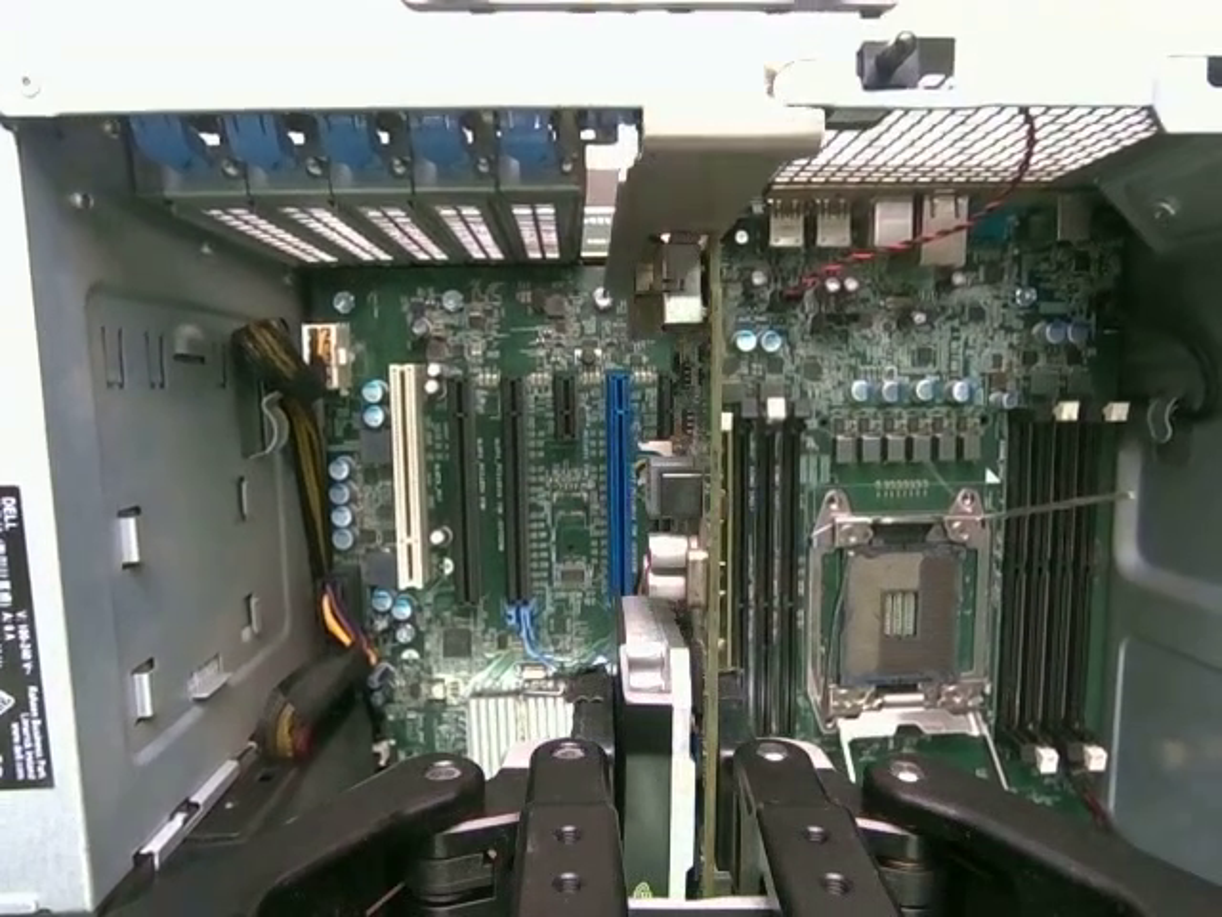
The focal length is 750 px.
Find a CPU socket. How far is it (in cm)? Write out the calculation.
Position in the image: (898, 587)
Edge pixels: (900, 514), (900, 707)
Span in the image = 707 - 514 = 193 px
Real span ≈ 8.0 cm
Depth = focal length × real span / span in the image = 750 × 8.0 / 193 = 31.1 cm
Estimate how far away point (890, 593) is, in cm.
30.8
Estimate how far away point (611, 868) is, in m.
0.078
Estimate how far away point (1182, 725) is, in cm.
28.1
